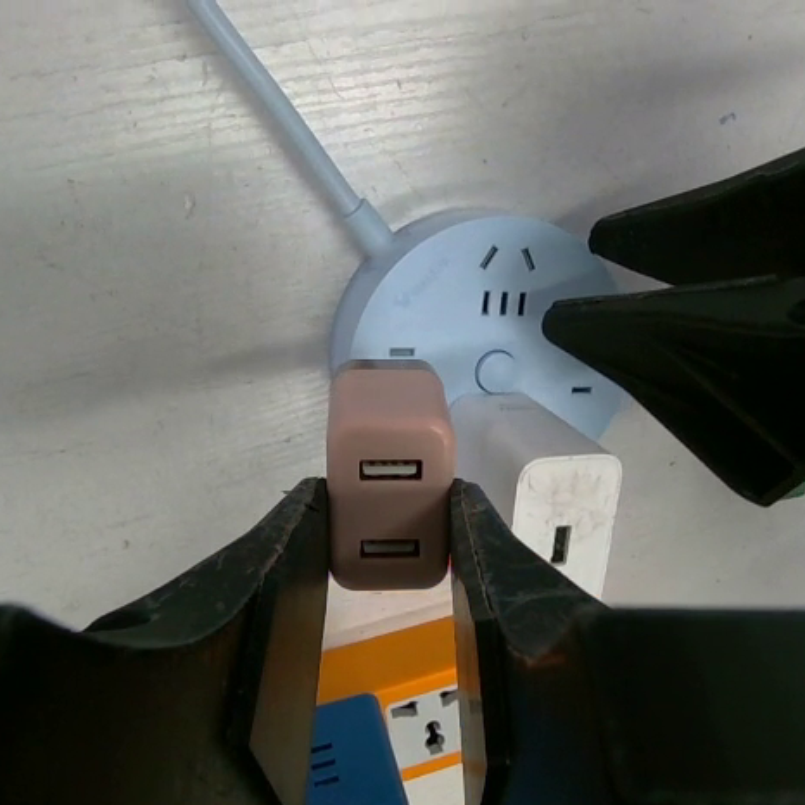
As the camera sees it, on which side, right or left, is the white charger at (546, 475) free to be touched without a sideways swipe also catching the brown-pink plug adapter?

Right.

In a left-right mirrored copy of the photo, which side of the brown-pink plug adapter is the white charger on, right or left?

Left.

